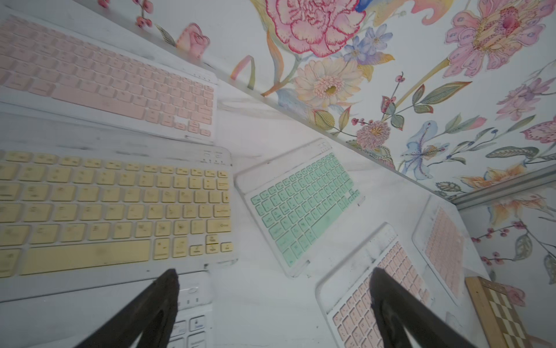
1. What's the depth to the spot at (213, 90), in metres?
It's roughly 0.328 m from the lens.
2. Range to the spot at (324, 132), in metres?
Roughly 0.482 m.
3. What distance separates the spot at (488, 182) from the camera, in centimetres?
Close to 60.8 cm.
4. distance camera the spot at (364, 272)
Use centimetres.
The camera is 31.3 cm from the spot at (364, 272).
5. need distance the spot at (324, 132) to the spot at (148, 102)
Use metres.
About 0.366 m apart.
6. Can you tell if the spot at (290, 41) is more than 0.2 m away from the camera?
yes
